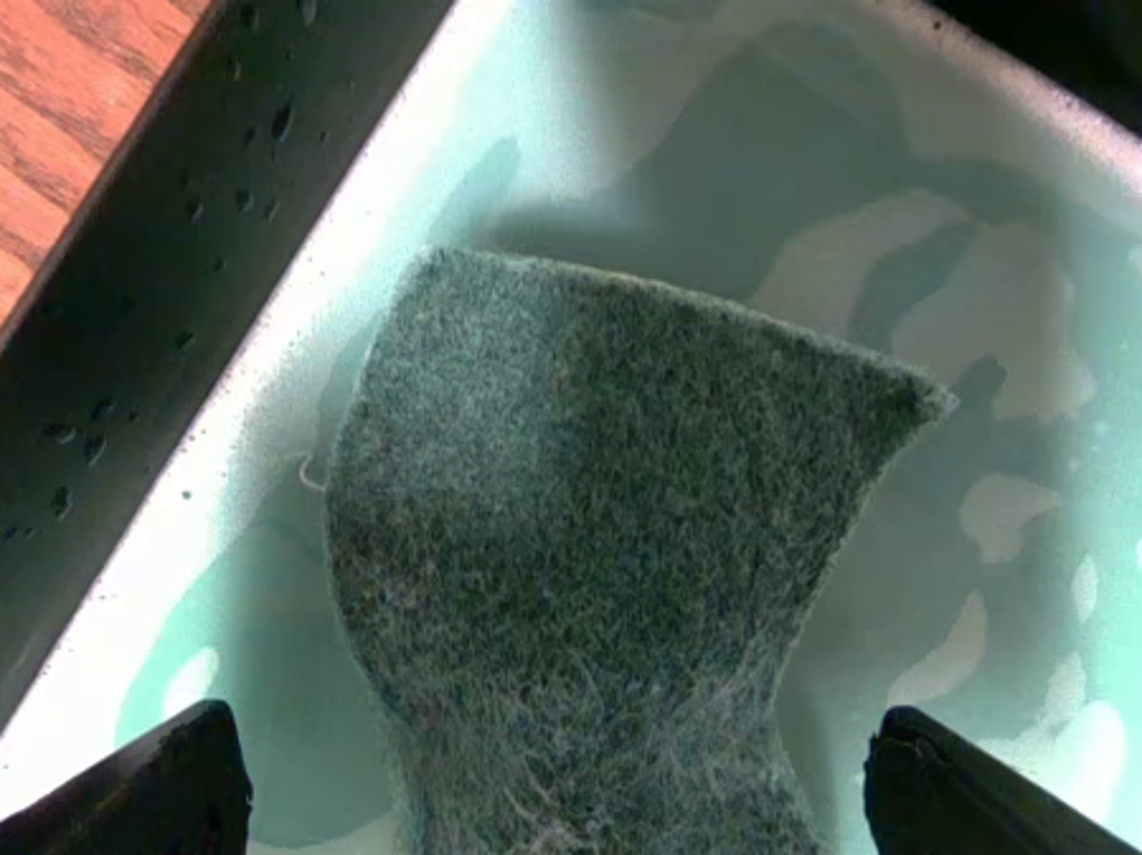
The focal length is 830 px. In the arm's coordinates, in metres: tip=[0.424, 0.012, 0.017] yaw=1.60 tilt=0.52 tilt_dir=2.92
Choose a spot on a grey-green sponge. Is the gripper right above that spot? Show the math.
Grey-green sponge: at (590, 584)
Where the gripper would land: (549, 750)
Offset right in the picture ~ 0.004 m
Offset up in the picture ~ 0.019 m
Picture right, in the arm's axes = (cos(yaw), sin(yaw)) = (cos(1.60), sin(1.60)) = (-0.029, 1.000)
Picture up, in the arm's axes = (-sin(yaw), cos(yaw)) = (-1.000, -0.029)
Move = offset right * picture right + offset up * picture up = 0.004 * (-0.029, 1.000) + 0.019 * (-1.000, -0.029) = (-0.019, 0.003) m
Goal = tip + move = (0.424, 0.012) + (-0.019, 0.003) = (0.405, 0.015) m
Distance to move = sqrt((-0.019)**2 + 0.003**2) = 0.019 m
Lined up (within 0.02 m)? 0.019 < 0.02, so yes
